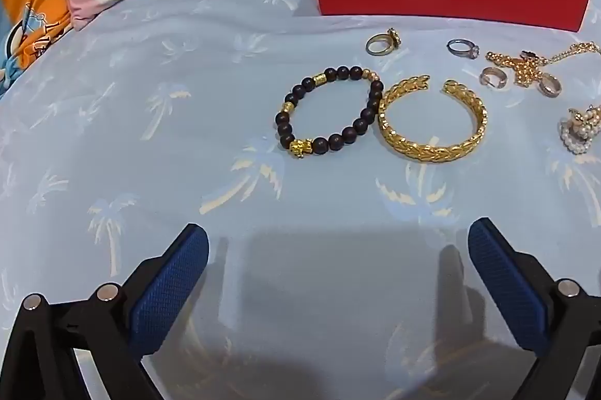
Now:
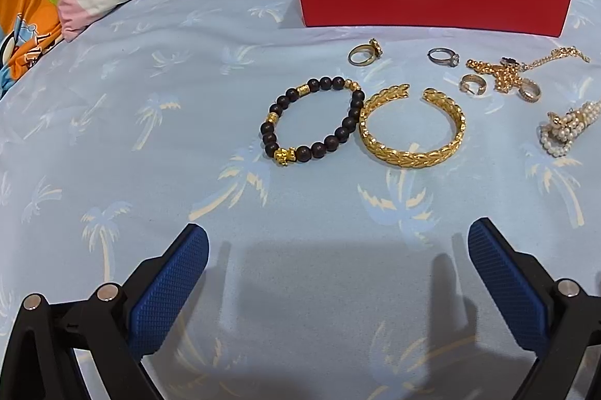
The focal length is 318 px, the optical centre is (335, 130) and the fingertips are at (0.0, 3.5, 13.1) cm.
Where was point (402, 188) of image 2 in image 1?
[421, 183]
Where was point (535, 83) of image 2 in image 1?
[555, 78]
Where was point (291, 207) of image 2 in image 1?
[306, 201]
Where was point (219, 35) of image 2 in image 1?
[231, 23]
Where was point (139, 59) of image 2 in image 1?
[149, 47]
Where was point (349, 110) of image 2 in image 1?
[367, 101]
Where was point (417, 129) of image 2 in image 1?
[438, 122]
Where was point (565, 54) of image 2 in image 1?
[584, 49]
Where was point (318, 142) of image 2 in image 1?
[336, 134]
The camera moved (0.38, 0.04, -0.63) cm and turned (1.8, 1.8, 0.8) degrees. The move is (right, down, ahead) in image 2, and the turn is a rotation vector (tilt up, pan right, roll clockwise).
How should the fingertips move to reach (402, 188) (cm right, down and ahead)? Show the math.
Same point in image 1: (421, 183)
Lens distortion: too large to triangulate
Depth ≈ 15.0 cm
Right of the camera ≈ 3.2 cm
Down from the camera ≈ 2.9 cm
Offset = (right, down, depth) - fingertips = (3.2, 2.9, 15.0) - (0.0, 3.5, 13.1) = (3.2, -0.6, 1.9) cm
Between the fingers? no
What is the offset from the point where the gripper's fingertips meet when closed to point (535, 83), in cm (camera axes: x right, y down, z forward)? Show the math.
Same point in image 1: (555, 78)
Lens distortion: too large to triangulate
Depth ≈ 18.8 cm
Right of the camera ≈ 13.8 cm
Down from the camera ≈ -3.2 cm
Offset = (right, down, depth) - fingertips = (13.8, -3.2, 18.8) - (0.0, 3.5, 13.1) = (13.8, -6.7, 5.7) cm
Between the fingers? no
